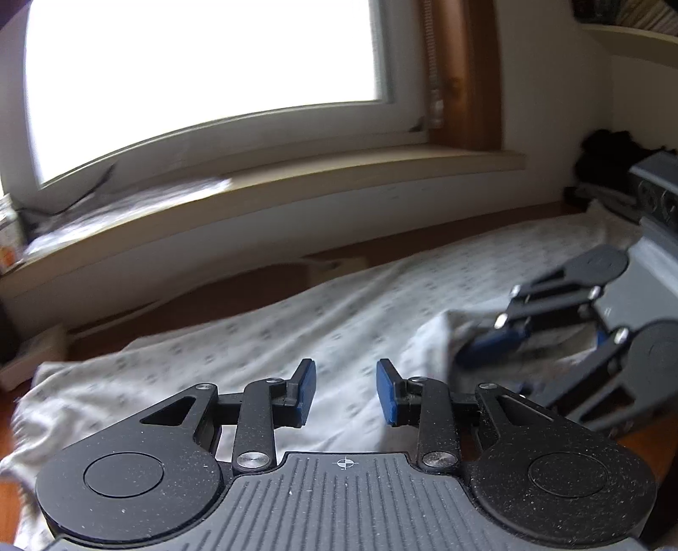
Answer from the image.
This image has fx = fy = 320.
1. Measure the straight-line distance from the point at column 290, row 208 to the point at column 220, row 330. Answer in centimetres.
Looks like 17.4 centimeters.
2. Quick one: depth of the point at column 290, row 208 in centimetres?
About 36.2 centimeters from the camera.
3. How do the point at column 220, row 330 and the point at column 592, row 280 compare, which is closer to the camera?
The point at column 592, row 280 is closest.
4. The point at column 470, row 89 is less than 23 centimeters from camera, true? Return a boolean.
False
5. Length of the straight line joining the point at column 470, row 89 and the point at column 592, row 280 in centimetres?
Close to 36.5 centimeters.
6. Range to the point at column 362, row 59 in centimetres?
Maybe 41.0 centimeters.
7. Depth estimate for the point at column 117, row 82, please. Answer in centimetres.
Around 27.9 centimeters.
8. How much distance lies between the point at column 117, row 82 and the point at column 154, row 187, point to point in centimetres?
Straight line: 18.3 centimeters.
